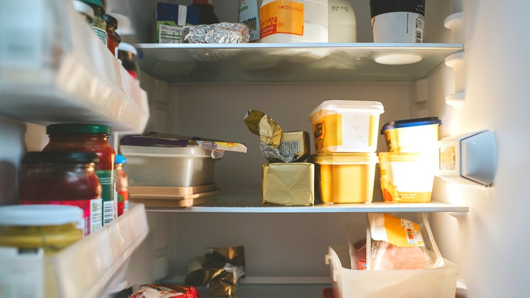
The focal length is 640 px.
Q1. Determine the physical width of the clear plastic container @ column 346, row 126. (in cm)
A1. Somewhere near 11.8 centimeters.

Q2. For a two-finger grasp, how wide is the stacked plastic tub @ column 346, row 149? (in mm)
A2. It measures about 105 millimeters.

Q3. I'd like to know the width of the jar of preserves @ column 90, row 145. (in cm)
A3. Somewhere near 8.1 centimeters.

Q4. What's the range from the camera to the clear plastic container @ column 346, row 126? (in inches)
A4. I'd say 44.7 inches.

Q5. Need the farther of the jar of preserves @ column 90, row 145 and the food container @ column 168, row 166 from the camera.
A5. I'd go with the food container.

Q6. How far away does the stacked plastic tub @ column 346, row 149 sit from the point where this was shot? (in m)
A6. The camera is 1.133 meters from the stacked plastic tub @ column 346, row 149.

